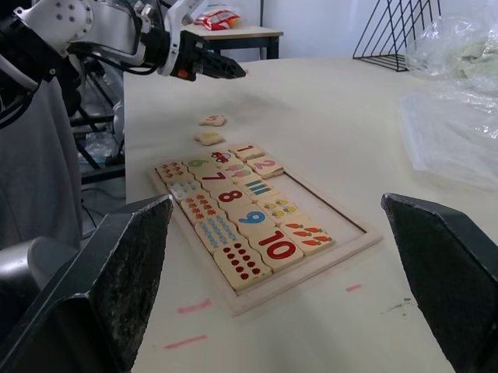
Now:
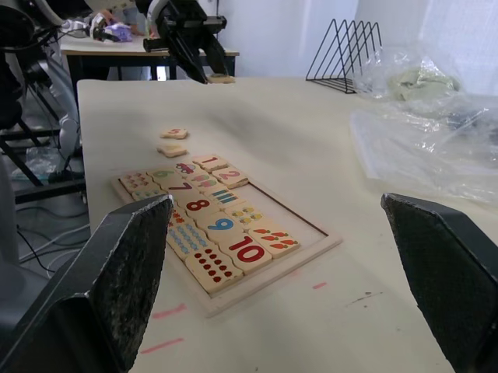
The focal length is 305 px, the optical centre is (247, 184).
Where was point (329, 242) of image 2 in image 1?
[367, 239]
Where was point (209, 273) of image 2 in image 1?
[237, 269]
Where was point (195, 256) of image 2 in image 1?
[224, 250]
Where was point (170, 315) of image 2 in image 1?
[195, 310]
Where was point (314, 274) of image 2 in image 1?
[348, 275]
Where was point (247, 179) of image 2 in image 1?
[283, 169]
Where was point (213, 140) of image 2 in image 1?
[250, 127]
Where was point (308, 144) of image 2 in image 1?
[351, 130]
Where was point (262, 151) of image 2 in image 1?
[300, 138]
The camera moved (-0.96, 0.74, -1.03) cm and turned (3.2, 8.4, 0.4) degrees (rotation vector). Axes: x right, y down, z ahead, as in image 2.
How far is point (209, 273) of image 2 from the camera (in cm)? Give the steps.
Match in image 1: (237, 269)
Lens distortion: small
With the camera's turn undone = (237, 269) rotated by (-3.2, -8.4, -0.4) degrees = (192, 289)
Disparity in x = 192 − 209 = -17 px
Pixels from centre = 192 − 247 = -55 px
Depth = (focal length × move right − pixels from centre × move ahead) / disparity = (305 × (-0.96) − (-55) × (-1.03)) / (-17) = (-292.8 − 56.65) / (-17) = -349.45 / (-17) = 20.6 cm
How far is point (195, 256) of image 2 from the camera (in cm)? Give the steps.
Match in image 1: (224, 250)
Lens distortion: small
With the camera's turn undone = (224, 250) rotated by (-3.2, -8.4, -0.4) degrees = (178, 270)
Disparity in x = 178 − 195 = -17 px
Pixels from centre = 178 − 247 = -69 px
Depth = (focal length × move right − pixels from centre × move ahead) / disparity = (305 × (-0.96) − (-69) × (-1.03)) / (-17) = (-292.8 − 71.07) / (-17) = -363.87 / (-17) = 21.4 cm
